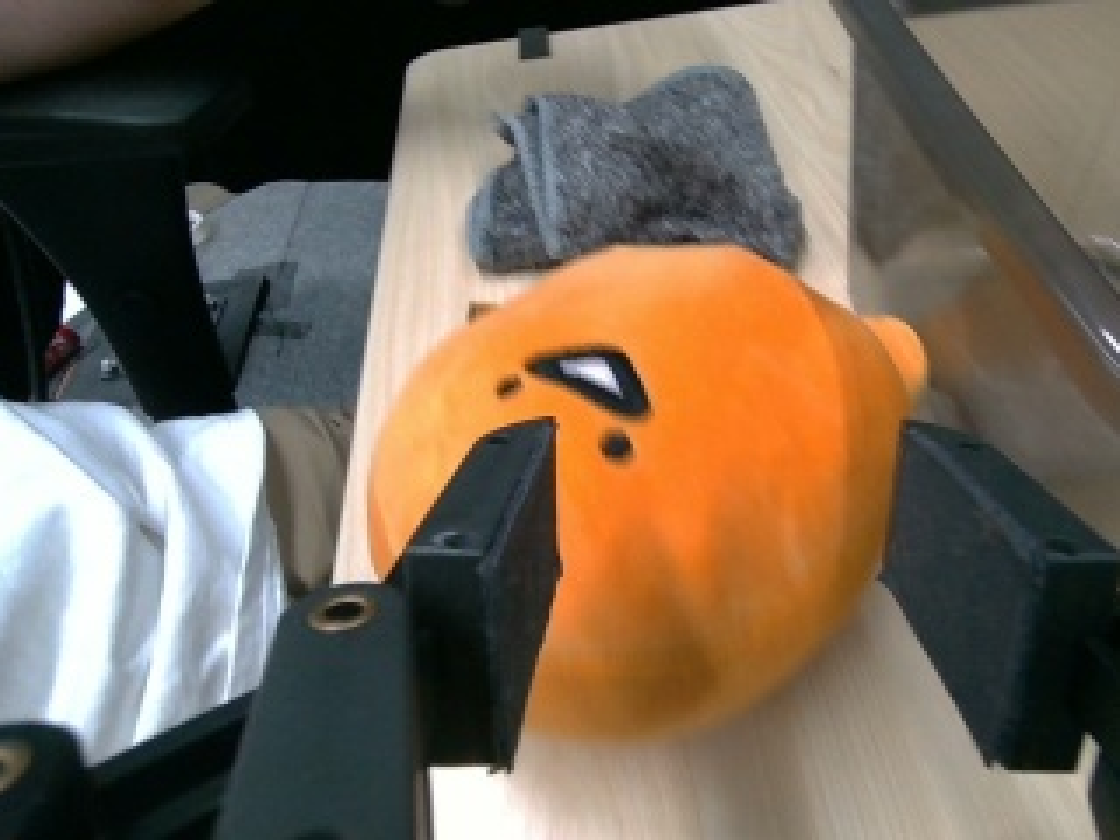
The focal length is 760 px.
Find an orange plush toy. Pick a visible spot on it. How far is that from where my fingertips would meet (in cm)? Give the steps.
Where the fingertips would meet: pixel (710, 464), depth ≈ 11.2 cm
Orange plush toy: pixel (726, 393), depth ≈ 15.5 cm
Ahead = object depth - fingertip depth = 15.5 - 11.2 = 4.3 cm
Right of the fingertips ≈ 0.7 cm
Down from the fingertips ≈ -1.2 cm
Total distance = √(ahead² + right² + down²) = √(4.3² + 0.7² + (-1.2)²) = 4.5 cm
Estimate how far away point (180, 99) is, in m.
0.383
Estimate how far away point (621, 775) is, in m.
0.202
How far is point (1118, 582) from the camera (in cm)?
6.9
